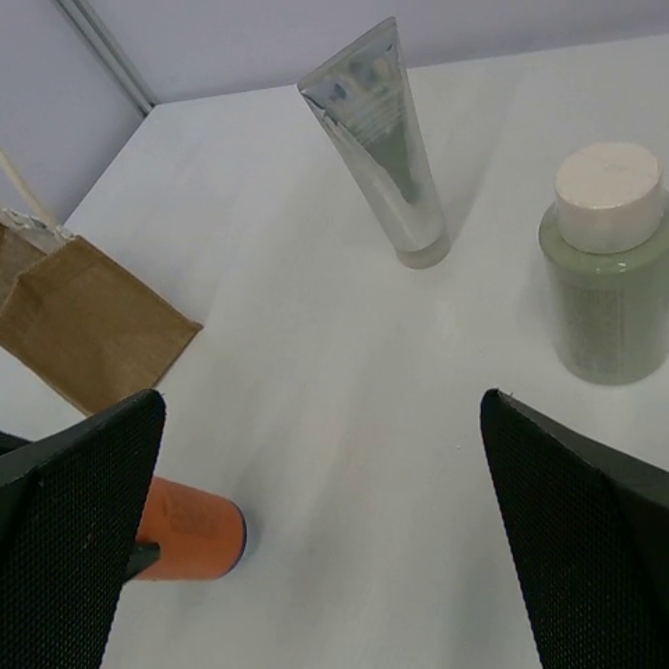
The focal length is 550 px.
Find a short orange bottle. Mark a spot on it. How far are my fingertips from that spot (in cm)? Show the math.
Where the fingertips would meet: at (322, 400), depth ≈ 14.9 cm
Short orange bottle: at (184, 527), depth ≈ 32.5 cm
Forward = object depth - fingertip depth = 32.5 - 14.9 = 17.6 cm
Right of the fingertips ≈ -8.4 cm
Down from the fingertips ≈ 9.6 cm
Straight-line distance = sqrt(forward^2 + right^2 + down^2) = sqrt(17.6^2 + (-8.4)^2 + 9.6^2) = 21.7 cm
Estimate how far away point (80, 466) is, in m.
0.101
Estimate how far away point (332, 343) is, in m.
0.469
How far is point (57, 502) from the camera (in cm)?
9.3
